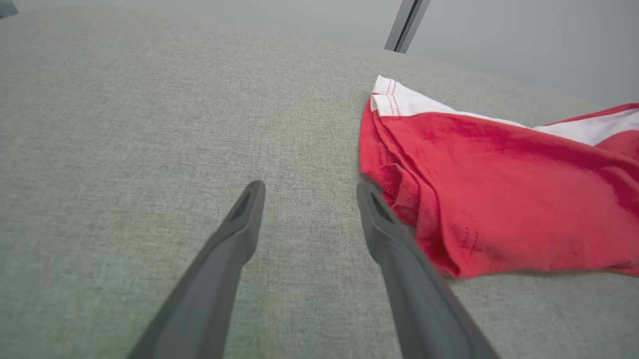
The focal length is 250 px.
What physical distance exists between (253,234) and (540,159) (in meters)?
0.223

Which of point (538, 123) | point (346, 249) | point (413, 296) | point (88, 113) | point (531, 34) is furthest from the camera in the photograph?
point (531, 34)

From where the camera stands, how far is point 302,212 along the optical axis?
0.136 meters

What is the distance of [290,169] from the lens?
15.5cm

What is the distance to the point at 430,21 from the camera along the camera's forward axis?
60.8 cm

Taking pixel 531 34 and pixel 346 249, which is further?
pixel 531 34

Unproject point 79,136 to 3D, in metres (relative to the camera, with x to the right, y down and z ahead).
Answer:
(-0.144, -0.022, 0.142)

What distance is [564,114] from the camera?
0.302m

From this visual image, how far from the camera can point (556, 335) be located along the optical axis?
0.121 m

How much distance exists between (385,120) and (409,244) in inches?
5.19

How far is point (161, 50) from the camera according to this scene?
0.739ft

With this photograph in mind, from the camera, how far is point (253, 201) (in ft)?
0.298

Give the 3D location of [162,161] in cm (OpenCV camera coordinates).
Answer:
(-9.1, -0.7, 14.1)

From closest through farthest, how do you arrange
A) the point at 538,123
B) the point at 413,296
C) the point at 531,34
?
the point at 413,296
the point at 538,123
the point at 531,34

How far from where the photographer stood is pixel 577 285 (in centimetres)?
14.3

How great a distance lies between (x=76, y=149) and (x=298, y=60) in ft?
0.659

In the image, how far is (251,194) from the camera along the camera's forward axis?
0.310ft

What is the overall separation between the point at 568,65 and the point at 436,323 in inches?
39.33

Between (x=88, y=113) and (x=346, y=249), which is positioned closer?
(x=346, y=249)

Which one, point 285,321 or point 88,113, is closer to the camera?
point 285,321

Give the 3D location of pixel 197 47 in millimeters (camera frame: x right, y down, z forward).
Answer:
(-121, -126, 242)

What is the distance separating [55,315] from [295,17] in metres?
0.669

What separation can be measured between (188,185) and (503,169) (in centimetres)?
20.9
